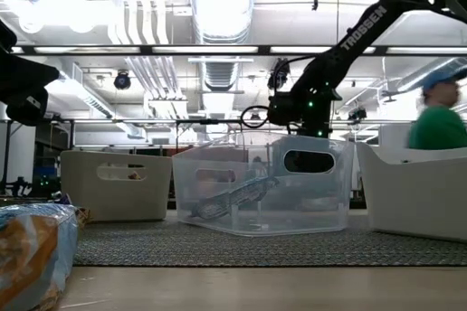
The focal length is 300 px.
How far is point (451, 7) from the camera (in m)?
0.491
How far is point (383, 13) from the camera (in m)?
0.528
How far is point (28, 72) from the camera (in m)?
0.354
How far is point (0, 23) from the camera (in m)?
0.387
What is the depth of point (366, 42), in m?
0.562
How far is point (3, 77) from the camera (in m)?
0.346
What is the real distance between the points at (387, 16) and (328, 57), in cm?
11.3
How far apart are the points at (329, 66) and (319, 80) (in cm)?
3.2
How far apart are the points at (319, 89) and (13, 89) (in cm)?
53.5
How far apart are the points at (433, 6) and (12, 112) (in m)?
0.711
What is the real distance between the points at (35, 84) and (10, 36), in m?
0.105
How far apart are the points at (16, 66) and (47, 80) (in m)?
0.037
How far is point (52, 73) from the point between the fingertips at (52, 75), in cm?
0.4
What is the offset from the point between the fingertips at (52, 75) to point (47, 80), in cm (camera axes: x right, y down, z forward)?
-0.5, 0.6, -0.3
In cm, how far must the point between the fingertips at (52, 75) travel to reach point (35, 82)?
2.2
